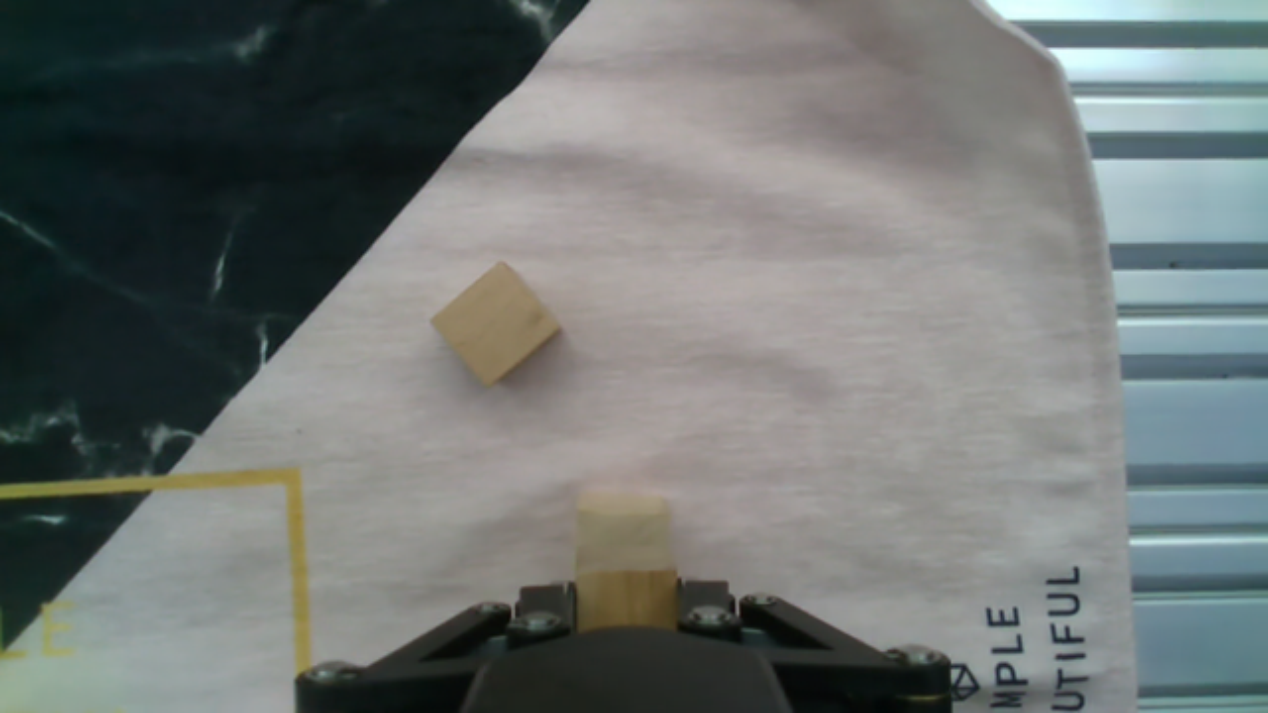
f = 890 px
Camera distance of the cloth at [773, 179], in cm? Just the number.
31.6
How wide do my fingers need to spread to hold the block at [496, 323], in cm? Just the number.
3.0
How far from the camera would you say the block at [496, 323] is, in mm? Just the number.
287
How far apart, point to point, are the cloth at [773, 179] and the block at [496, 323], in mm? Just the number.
111
